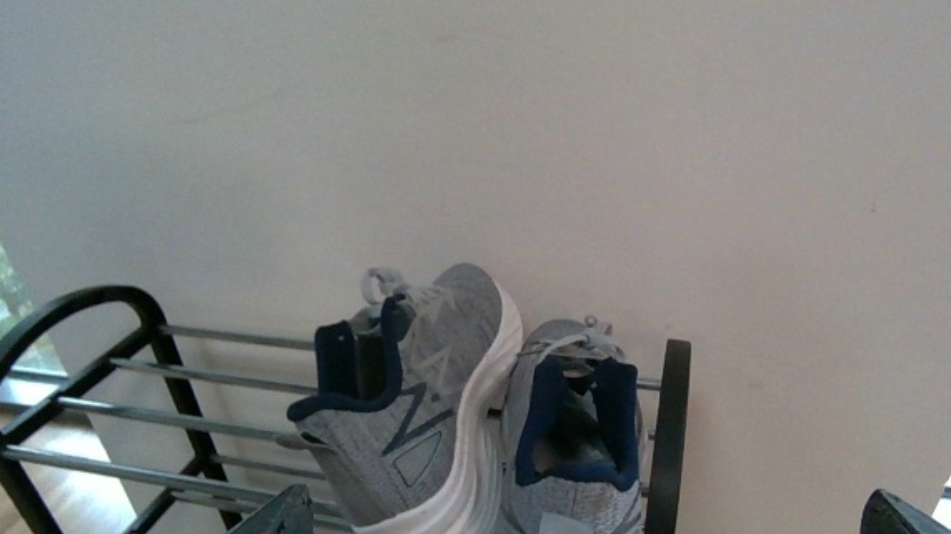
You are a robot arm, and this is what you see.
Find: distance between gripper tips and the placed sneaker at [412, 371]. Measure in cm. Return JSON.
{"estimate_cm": 26.8}
